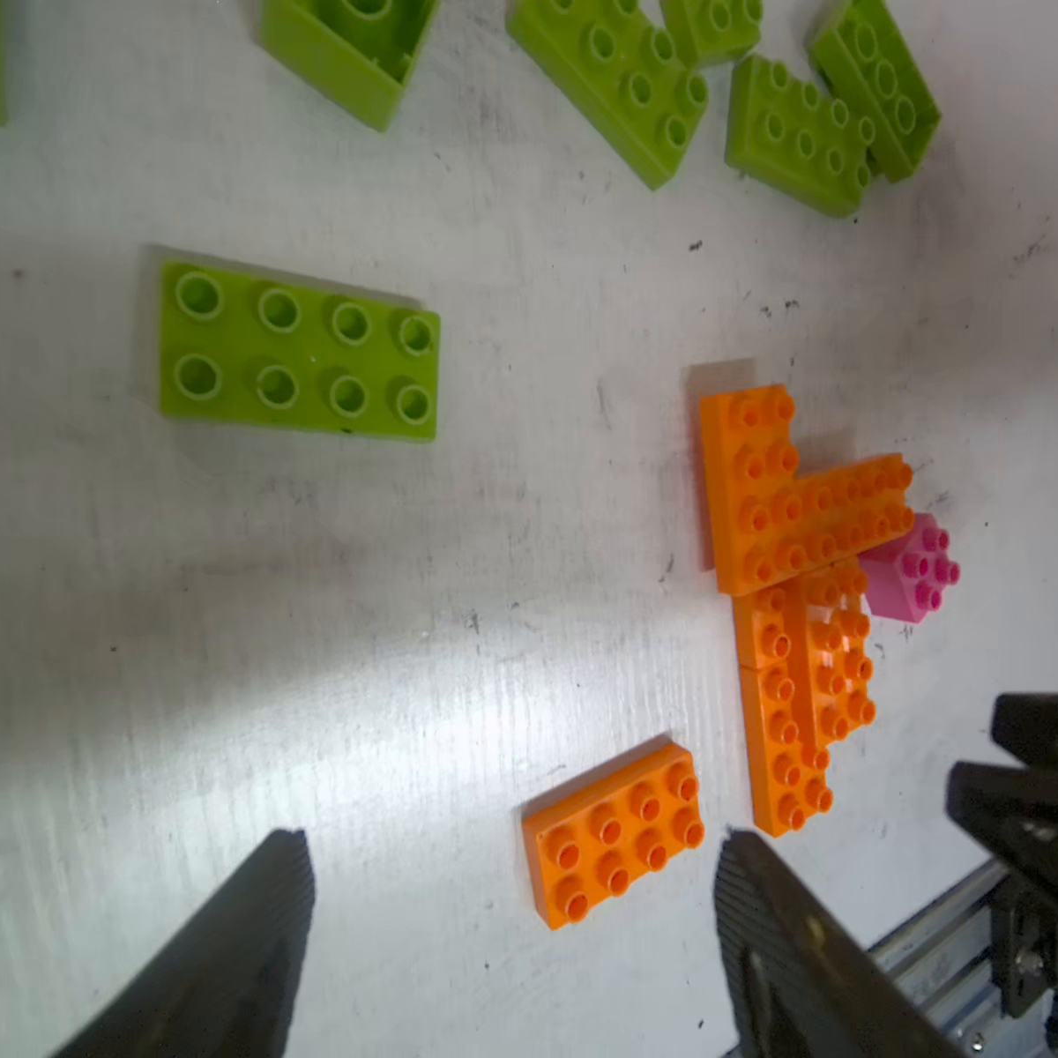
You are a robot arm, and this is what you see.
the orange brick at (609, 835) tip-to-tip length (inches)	2.4
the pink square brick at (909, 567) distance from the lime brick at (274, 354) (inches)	9.4
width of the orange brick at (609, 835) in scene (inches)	1.3
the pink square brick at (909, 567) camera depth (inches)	9.2
